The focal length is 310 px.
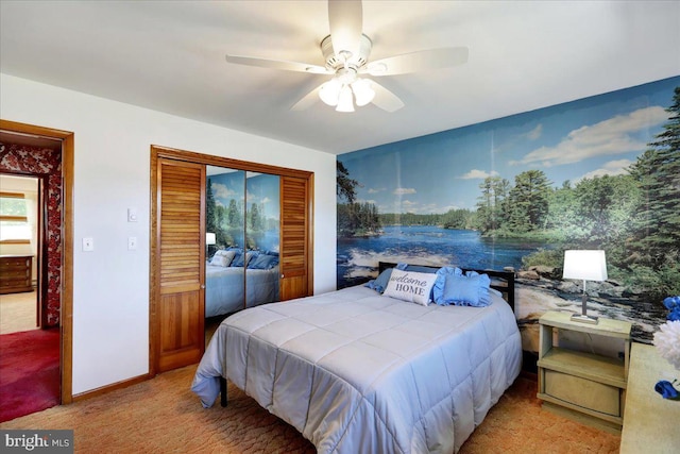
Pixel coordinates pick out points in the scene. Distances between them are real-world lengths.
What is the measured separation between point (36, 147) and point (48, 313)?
2.20 metres

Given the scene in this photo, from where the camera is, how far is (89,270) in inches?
101

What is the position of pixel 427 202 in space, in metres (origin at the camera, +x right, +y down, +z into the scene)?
(1.02, -0.28, 3.62)

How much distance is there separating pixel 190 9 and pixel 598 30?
217cm

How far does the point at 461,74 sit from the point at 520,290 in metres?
1.99

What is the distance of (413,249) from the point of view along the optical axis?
375 centimetres

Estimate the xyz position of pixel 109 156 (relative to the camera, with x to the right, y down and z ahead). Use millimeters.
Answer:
(-1966, -599, 2662)

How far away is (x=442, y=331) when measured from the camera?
2.08 metres

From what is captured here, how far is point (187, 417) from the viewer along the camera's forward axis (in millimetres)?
2283

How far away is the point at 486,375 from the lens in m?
2.19

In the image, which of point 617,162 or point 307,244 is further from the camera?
point 307,244

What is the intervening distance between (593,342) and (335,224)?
3.13 metres

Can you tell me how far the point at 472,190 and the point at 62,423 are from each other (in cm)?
394

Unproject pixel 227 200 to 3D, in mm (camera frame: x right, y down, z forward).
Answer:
(-1249, -296, 3471)

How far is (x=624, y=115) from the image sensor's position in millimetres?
2434

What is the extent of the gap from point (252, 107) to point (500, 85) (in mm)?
2048

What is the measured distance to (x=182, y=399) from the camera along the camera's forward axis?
253 centimetres

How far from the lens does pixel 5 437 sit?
80.2 inches

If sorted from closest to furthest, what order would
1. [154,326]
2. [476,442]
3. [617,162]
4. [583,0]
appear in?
[583,0] → [476,442] → [617,162] → [154,326]

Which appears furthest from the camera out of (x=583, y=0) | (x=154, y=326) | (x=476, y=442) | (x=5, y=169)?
(x=5, y=169)

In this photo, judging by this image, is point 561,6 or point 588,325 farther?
point 588,325

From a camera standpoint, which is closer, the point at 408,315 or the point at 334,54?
the point at 334,54

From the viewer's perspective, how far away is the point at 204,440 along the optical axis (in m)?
2.03
